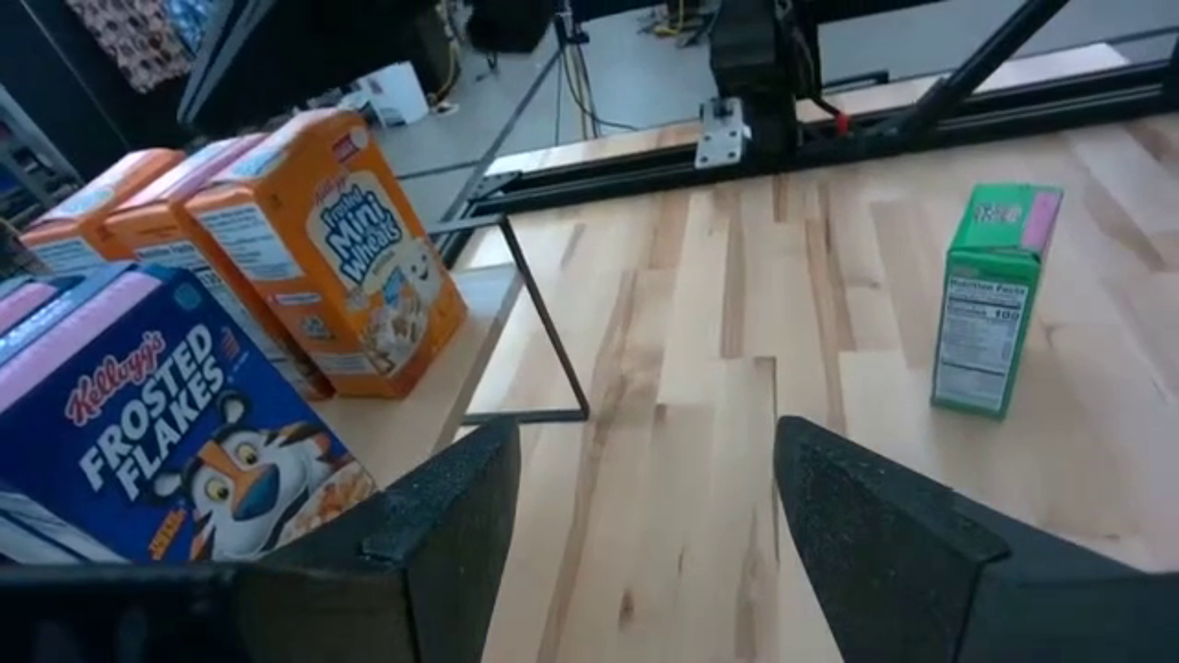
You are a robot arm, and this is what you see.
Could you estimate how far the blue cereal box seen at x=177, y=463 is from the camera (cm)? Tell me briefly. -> The distance between the lens and the blue cereal box seen at x=177, y=463 is 18.4 cm.
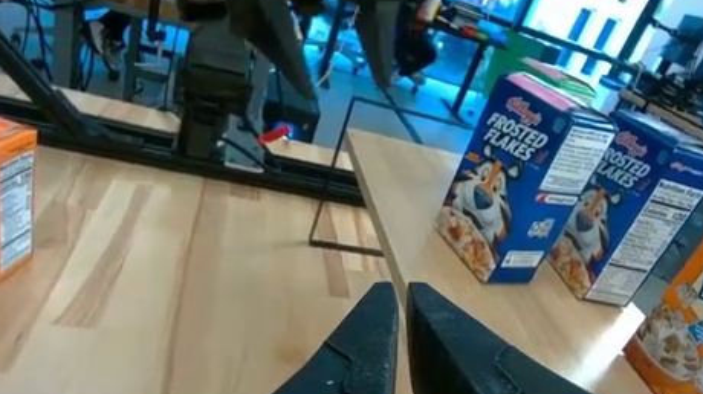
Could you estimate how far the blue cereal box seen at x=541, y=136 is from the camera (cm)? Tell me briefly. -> The distance between the lens and the blue cereal box seen at x=541, y=136 is 29.2 cm.
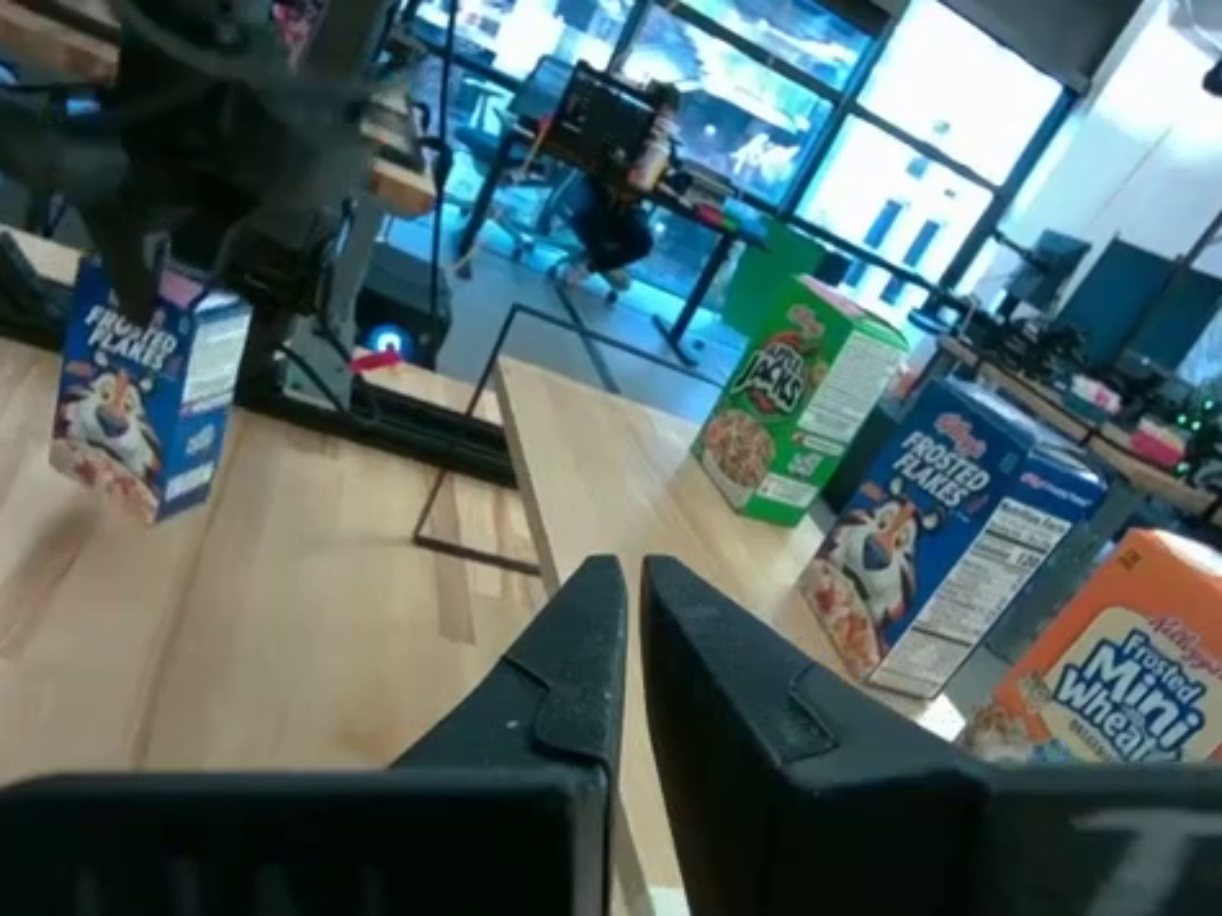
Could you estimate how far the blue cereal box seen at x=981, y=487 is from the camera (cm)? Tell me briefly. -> The distance between the lens and the blue cereal box seen at x=981, y=487 is 32.7 cm.
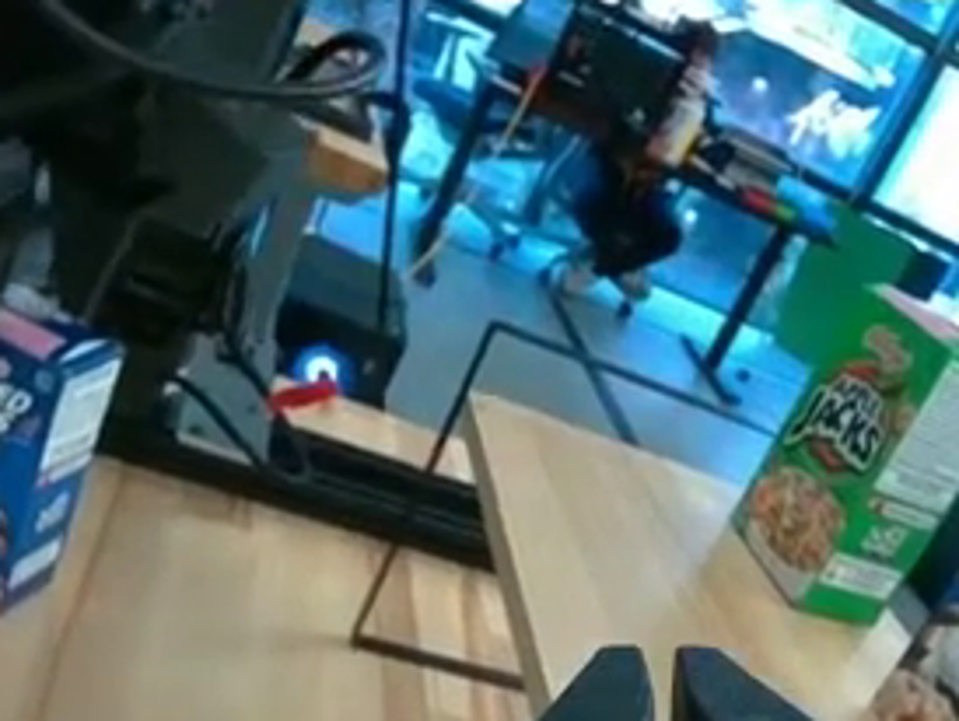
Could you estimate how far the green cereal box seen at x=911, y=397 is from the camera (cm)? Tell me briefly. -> The distance between the lens and the green cereal box seen at x=911, y=397 is 42.9 cm.
